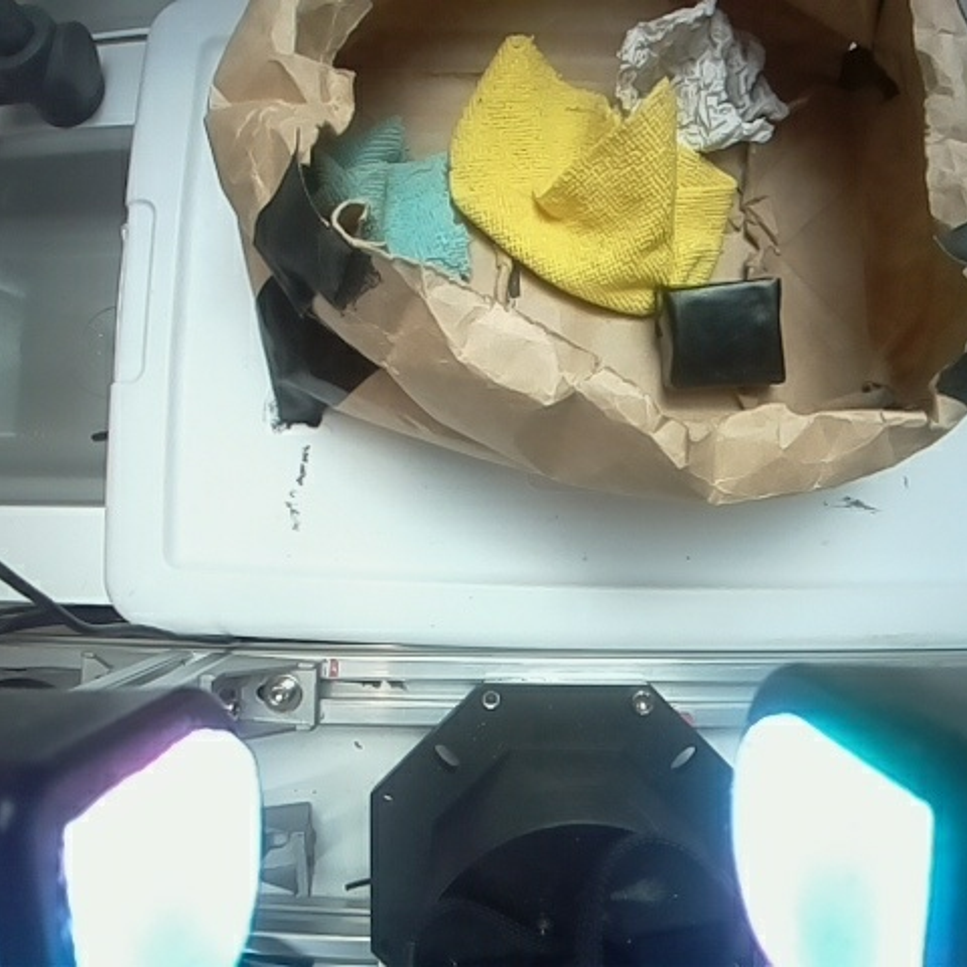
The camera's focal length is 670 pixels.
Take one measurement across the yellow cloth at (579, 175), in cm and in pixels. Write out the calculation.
True size ≈ 12.0 cm
Opposite edges: (454, 133), (723, 223)
Apparent size = √((723 − 454)² + (223 − 133)²) = 284 px
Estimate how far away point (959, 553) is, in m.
0.27
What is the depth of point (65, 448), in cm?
28.2
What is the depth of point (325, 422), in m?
0.28
